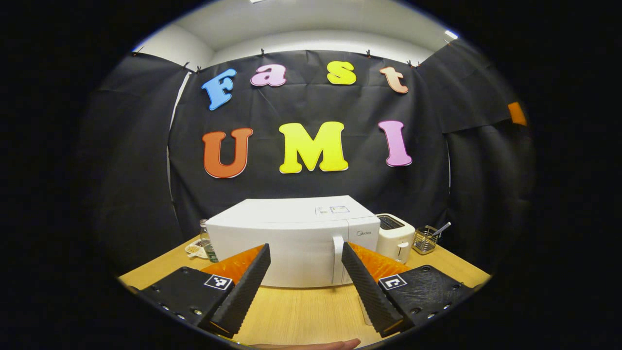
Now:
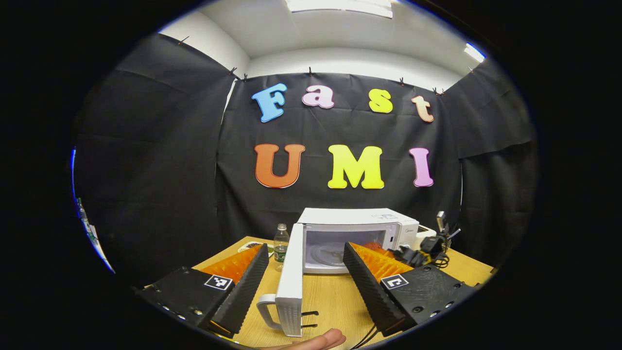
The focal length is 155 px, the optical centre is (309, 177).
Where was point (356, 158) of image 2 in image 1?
[312, 137]
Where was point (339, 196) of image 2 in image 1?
[295, 182]
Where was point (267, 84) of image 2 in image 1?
[218, 72]
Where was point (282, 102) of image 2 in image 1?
[230, 87]
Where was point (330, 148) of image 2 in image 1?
[281, 128]
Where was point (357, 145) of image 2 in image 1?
[313, 121]
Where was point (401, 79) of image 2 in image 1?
[368, 52]
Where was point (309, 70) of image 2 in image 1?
[261, 51]
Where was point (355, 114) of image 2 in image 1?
[311, 88]
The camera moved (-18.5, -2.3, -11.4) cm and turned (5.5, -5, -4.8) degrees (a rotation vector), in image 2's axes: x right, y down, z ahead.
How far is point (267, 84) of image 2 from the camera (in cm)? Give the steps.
In image 1: (218, 72)
Lens distortion: too large to triangulate
Depth by eye ≈ 94.9 cm
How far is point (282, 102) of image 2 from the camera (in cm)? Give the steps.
In image 1: (230, 87)
Lens distortion: too large to triangulate
Depth by eye ≈ 94.0 cm
